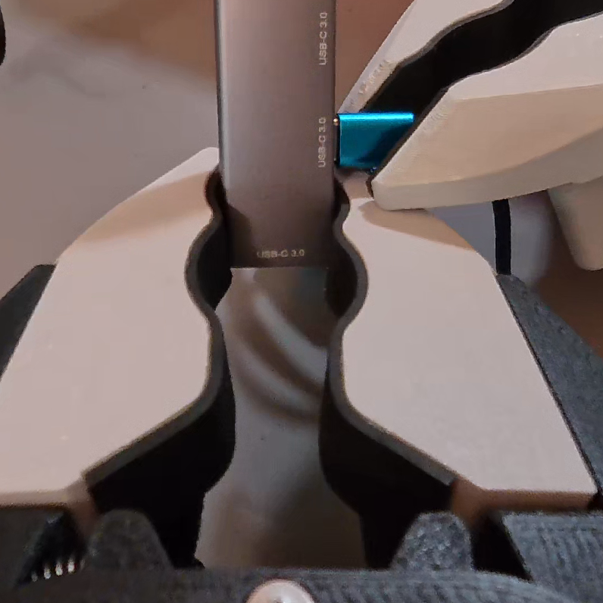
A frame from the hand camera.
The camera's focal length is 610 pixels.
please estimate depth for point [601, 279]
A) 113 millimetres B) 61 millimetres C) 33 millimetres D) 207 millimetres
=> D
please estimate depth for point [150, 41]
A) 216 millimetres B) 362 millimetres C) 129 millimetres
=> A
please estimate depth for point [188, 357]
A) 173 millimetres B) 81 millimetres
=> B
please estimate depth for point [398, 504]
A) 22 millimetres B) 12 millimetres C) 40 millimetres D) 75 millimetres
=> D
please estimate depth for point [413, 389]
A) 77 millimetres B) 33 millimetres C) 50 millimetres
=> A
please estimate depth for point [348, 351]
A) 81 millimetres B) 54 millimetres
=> A
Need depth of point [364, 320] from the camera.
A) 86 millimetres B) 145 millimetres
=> A
